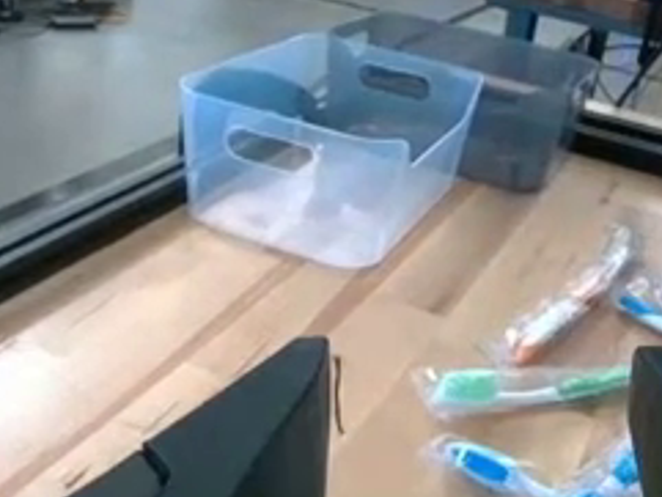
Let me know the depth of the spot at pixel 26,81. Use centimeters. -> Roughly 342.1 centimeters
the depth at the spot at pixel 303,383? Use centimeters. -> Roughly 9.4 centimeters
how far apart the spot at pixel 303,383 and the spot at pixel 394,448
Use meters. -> Roughly 0.287 meters
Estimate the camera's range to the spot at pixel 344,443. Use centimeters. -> Roughly 36.9 centimeters
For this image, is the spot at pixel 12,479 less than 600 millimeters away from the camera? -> Yes
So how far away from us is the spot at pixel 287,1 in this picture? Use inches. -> Roughly 201.9 inches
